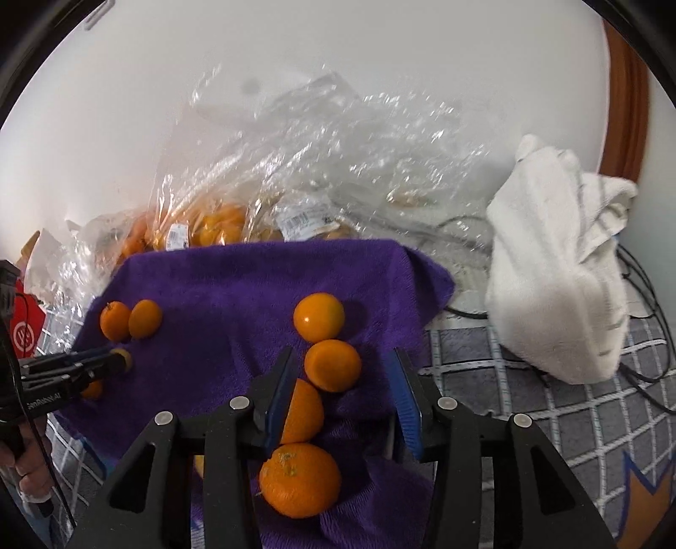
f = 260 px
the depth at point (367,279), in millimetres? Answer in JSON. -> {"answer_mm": 193}
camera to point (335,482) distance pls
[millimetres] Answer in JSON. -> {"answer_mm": 96}
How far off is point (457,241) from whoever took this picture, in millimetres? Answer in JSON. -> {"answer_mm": 232}
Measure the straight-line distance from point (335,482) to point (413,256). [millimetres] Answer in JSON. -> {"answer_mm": 156}
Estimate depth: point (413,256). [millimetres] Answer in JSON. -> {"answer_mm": 188}
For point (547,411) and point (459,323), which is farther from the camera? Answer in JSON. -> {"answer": "point (459,323)"}
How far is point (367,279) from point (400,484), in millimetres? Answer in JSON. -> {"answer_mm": 140}
